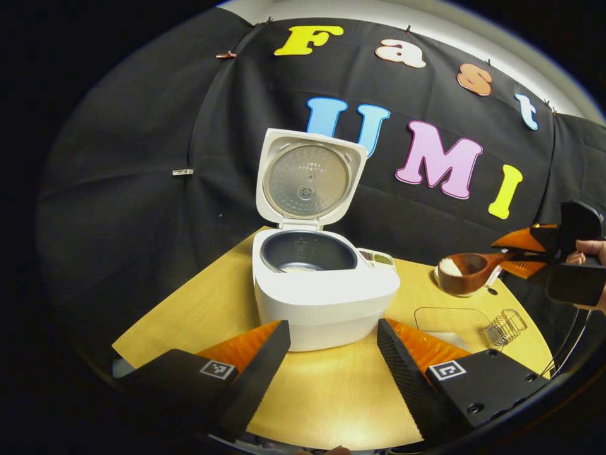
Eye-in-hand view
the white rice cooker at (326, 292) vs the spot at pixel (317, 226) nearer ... the white rice cooker at (326, 292)
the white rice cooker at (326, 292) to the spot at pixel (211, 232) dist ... 33.3 inches
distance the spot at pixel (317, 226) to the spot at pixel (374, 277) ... 10.7 inches
